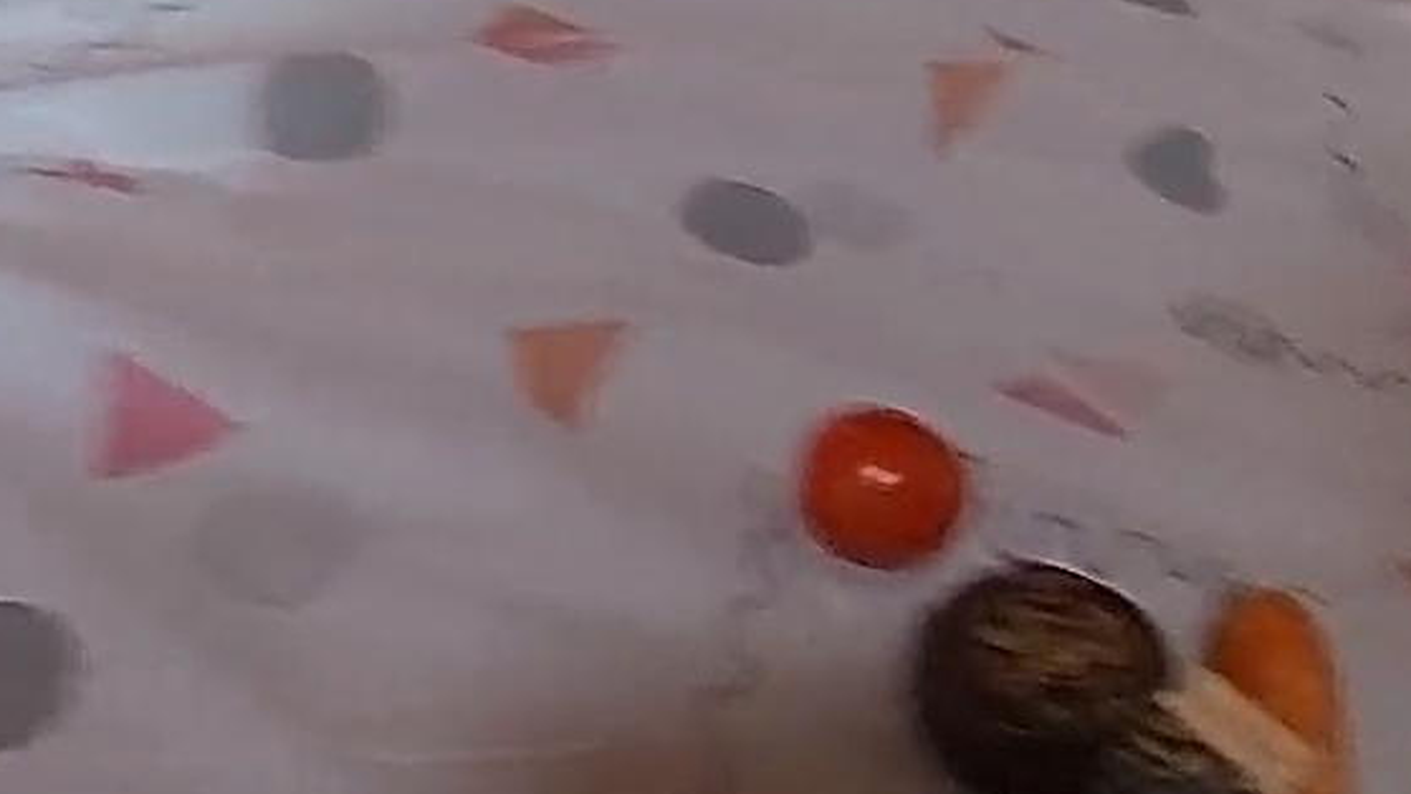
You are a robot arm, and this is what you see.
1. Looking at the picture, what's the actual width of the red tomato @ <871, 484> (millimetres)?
Something like 29mm.
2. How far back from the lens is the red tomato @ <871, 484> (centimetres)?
I'd estimate 25.7cm.
